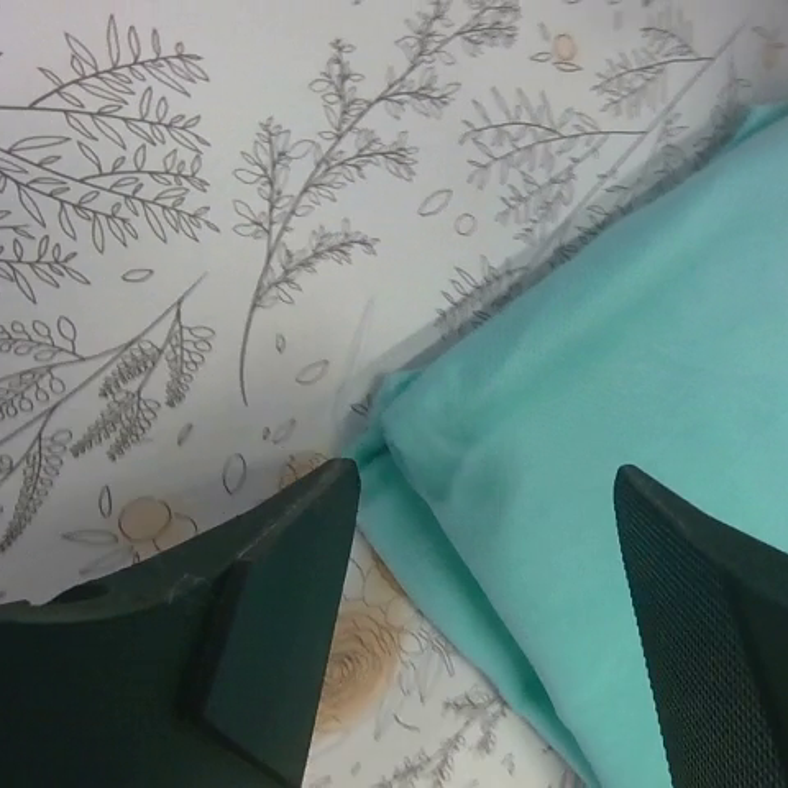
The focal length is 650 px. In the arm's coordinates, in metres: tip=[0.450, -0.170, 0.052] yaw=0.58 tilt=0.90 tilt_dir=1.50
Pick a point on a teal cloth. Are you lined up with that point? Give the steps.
Teal cloth: pixel (734, 345)
Where the gripper would land if lowered vertically: (436, 458)
Offset right in the image: about 0.119 m
Offset up in the image: about 0.021 m
Image right, in the arm's axes = (cos(yaw), sin(yaw)) = (cos(0.58), sin(0.58)) = (0.836, 0.548)
Image up, in the arm's axes = (-sin(yaw), cos(yaw)) = (-0.548, 0.836)
Move = offset right * image right + offset up * image up = 0.119 * (0.836, 0.548) + 0.021 * (-0.548, 0.836) = (0.088, 0.083) m
Goal = tip + move = (0.450, -0.170) + (0.088, 0.083) = (0.538, -0.087) m
Length of the move = sqrt(0.088^2 + 0.083^2) = 0.121 m
Lined up (within 0.02 m)? 0.121 >= 0.02, so no
